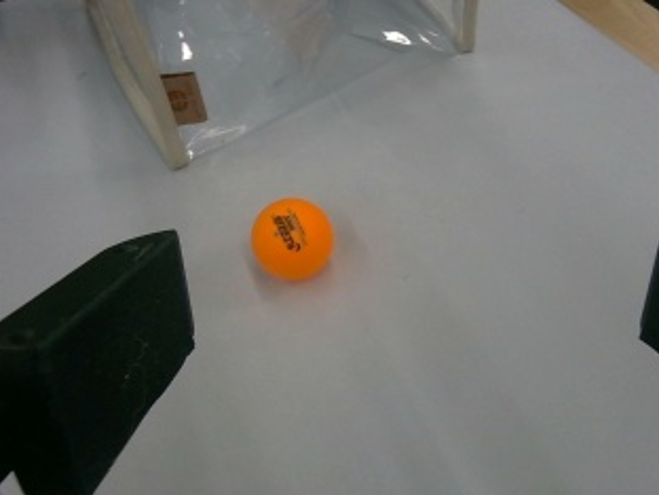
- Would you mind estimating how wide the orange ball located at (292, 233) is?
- 37 millimeters
